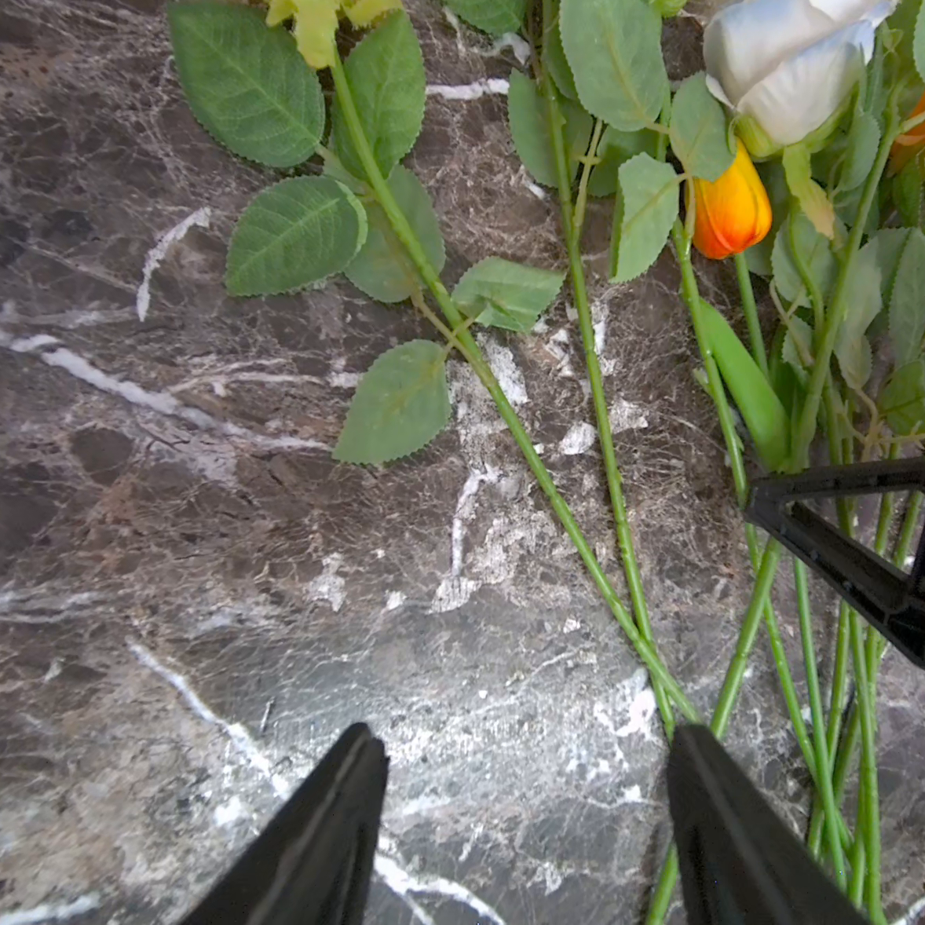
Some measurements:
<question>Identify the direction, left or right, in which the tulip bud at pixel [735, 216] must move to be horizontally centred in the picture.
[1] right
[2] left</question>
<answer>2</answer>
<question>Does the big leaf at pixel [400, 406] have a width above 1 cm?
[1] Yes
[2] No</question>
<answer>1</answer>
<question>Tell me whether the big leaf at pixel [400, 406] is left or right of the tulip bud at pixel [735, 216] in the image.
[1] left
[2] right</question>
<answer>1</answer>
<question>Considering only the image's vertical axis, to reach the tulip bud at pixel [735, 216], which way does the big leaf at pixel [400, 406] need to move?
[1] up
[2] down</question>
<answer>1</answer>
